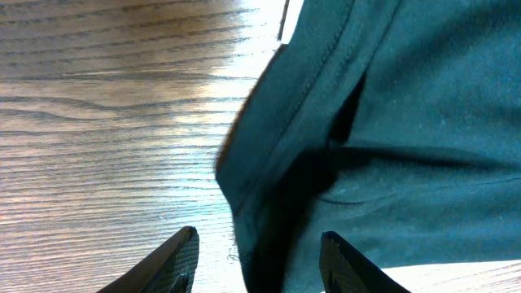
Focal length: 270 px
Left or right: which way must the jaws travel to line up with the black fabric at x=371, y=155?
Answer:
right
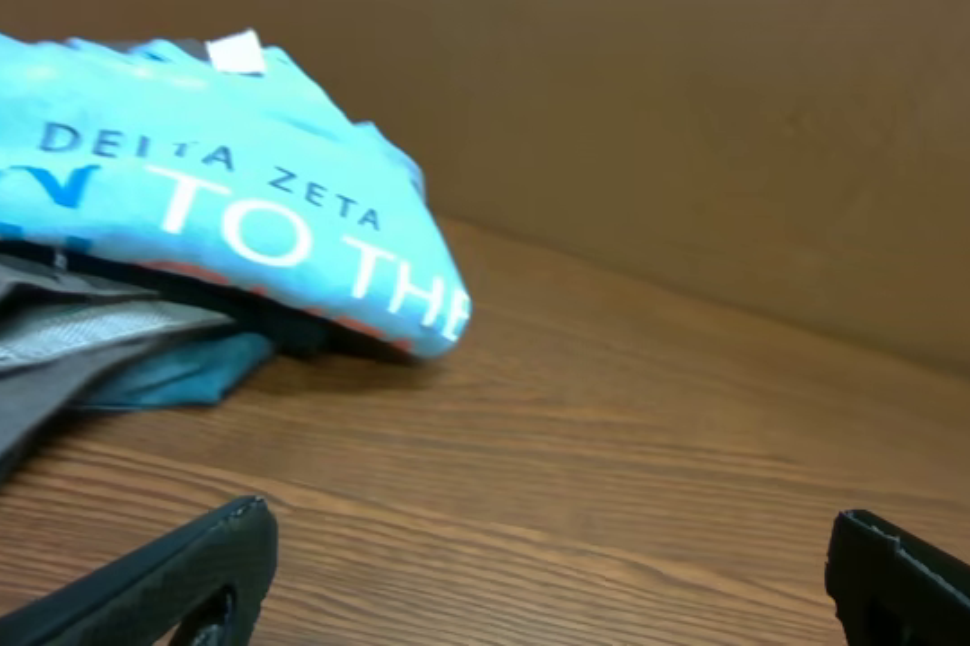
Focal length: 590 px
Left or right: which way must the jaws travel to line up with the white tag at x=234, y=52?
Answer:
left
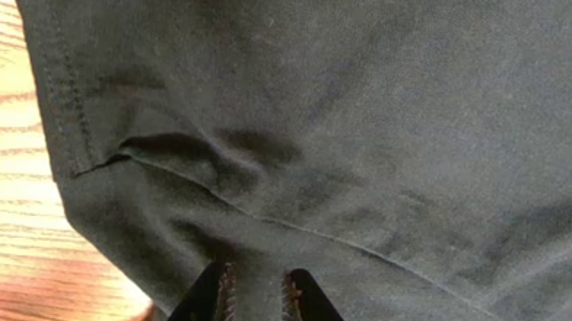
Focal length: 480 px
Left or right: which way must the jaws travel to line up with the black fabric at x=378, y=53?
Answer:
right
